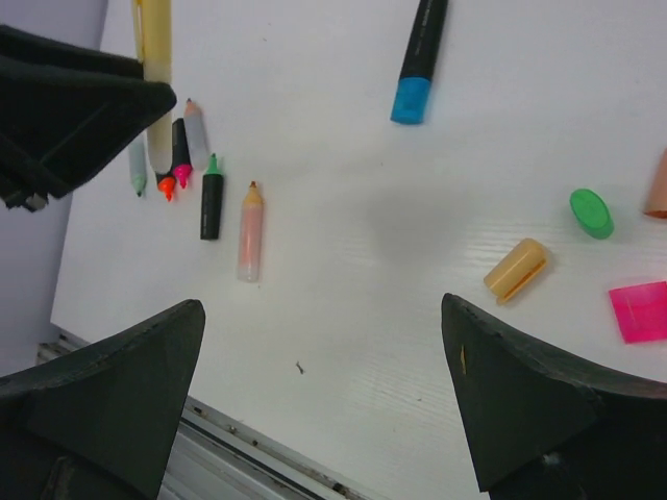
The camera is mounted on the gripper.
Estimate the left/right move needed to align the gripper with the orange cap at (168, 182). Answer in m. 0.203 m to the left, roughly.
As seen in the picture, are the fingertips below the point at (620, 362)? No.
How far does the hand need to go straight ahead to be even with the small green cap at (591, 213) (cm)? Around 7.7 cm forward.
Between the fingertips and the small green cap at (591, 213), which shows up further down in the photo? In the photo, the fingertips appear further down.
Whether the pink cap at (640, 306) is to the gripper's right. Yes.
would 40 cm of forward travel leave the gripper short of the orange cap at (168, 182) No.
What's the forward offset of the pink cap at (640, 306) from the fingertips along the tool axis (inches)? 1.4 in.
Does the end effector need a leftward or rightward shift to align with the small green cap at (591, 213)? Right, as far as I can tell.
